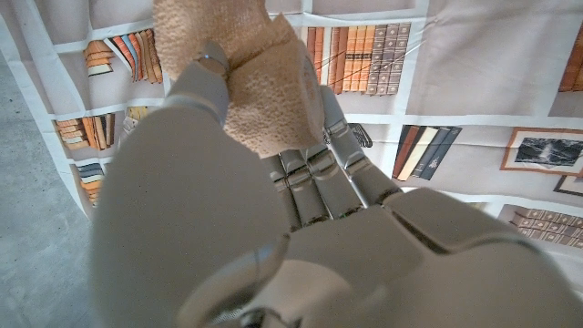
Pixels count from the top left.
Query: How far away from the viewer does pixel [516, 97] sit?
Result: 0.336 m
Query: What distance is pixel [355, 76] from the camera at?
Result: 0.385 m
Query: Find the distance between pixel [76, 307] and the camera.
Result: 0.969 m
